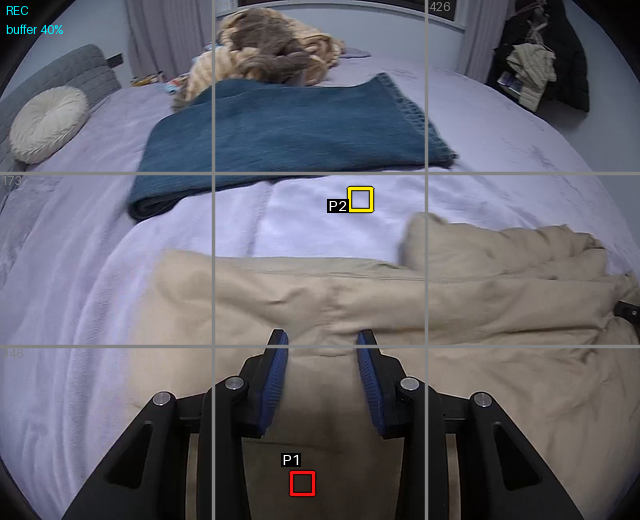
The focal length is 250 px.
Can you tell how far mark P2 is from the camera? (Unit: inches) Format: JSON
{"result_in": 9.5}
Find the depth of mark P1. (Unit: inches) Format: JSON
{"result_in": 3.3}
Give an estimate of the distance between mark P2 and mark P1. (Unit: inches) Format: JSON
{"result_in": 9.4}
